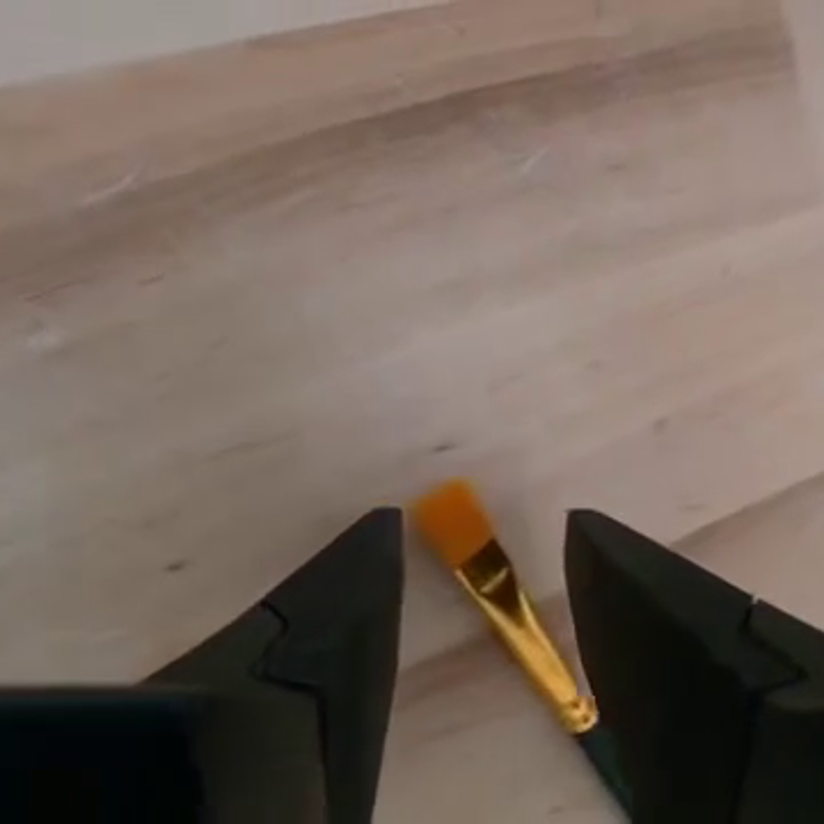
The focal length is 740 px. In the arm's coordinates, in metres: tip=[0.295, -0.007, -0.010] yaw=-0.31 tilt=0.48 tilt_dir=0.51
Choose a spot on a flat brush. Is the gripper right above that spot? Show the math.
Flat brush: pixel (502, 600)
Spot straight below the gripper: (486, 547)
Offset right in the image ≈ 0.002 m
Offset up in the image ≈ -0.008 m
Image right, in the arm's axes = (cos(yaw), sin(yaw)) = (cos(-0.31), sin(-0.31)) = (0.952, -0.305)
Image up, in the arm's axes = (-sin(yaw), cos(yaw)) = (0.305, 0.952)
Move = offset right * image right + offset up * image up = 0.002 * (0.952, -0.305) + (-0.008) * (0.305, 0.952) = (-0.001, -0.008) m
Target = tip + move = (0.295, -0.007) + (-0.001, -0.008) = (0.294, -0.015) m
Length of the move = sqrt((-0.001)^2 + (-0.008)^2) = 0.008 m
Lined up (within 0.02 m)? 0.008 < 0.02, so yes
